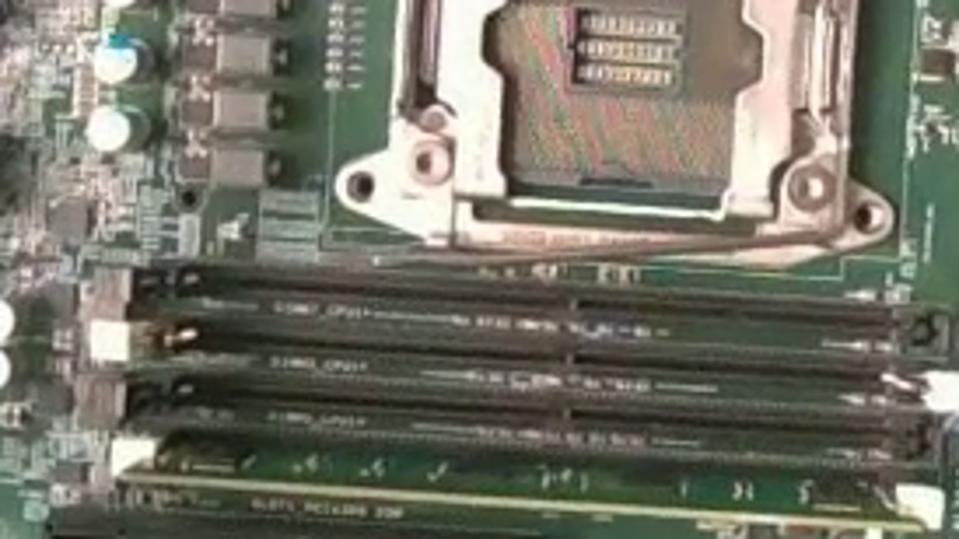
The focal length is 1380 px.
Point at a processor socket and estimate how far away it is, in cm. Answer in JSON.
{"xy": [628, 19], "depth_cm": 25.9}
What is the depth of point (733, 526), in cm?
26.3
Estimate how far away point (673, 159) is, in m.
0.259
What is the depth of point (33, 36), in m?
0.260
